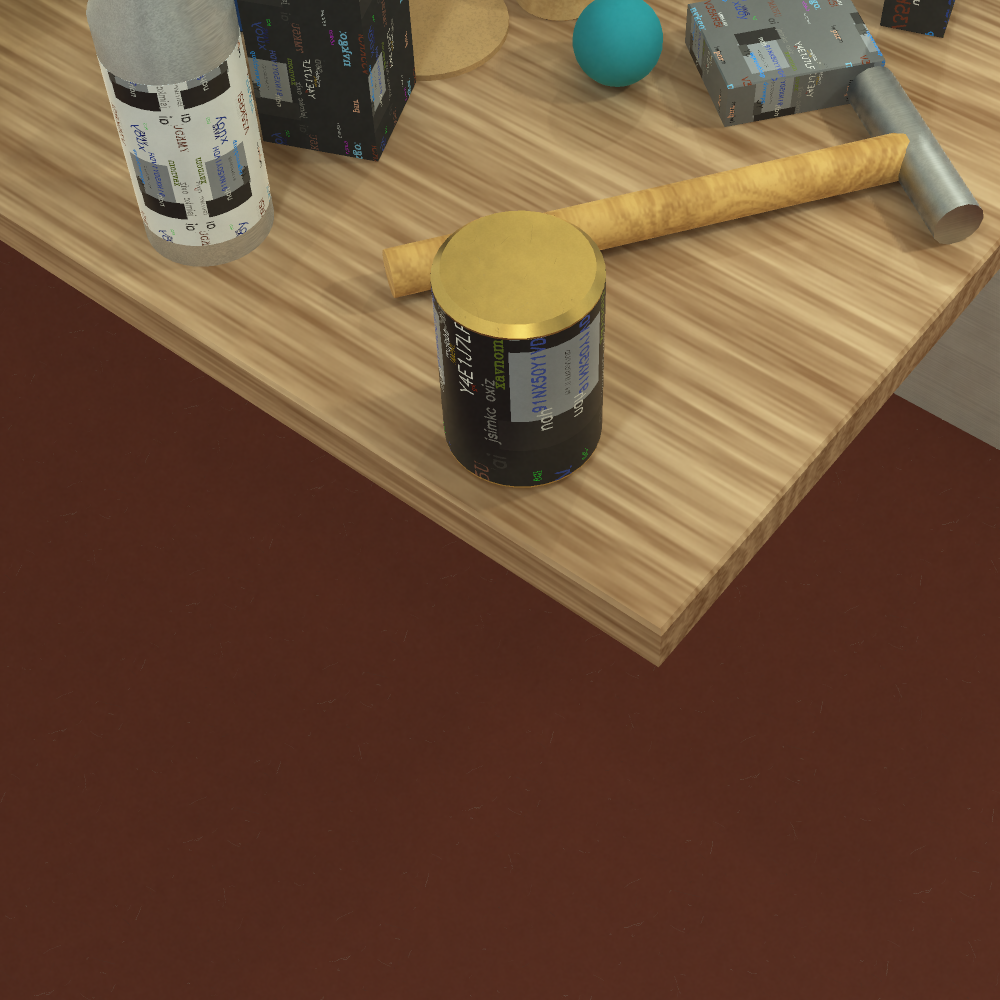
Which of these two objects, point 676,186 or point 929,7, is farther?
point 929,7

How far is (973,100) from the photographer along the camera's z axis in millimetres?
929

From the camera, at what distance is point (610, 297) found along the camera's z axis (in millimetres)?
851

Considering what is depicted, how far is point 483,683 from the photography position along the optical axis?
1.728 meters

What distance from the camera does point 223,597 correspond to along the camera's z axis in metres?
1.799

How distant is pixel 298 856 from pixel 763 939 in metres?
0.442

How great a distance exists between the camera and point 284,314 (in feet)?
2.794

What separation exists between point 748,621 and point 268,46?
1.031m

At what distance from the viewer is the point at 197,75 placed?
0.779 metres

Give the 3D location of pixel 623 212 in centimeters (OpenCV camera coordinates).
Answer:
(6.2, -14.4, 85.2)

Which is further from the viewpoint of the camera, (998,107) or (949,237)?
(998,107)

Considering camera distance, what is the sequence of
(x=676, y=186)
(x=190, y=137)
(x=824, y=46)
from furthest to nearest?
(x=824, y=46), (x=676, y=186), (x=190, y=137)

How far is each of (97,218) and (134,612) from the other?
95.0cm

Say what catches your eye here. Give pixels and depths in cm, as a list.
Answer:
- ball (617,41): 90.7 cm
- box (778,55): 91.4 cm

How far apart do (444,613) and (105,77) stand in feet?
3.419

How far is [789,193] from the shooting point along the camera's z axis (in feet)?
2.844

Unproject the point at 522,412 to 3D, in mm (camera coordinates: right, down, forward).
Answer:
(10, -38, 734)

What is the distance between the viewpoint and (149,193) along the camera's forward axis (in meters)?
0.840
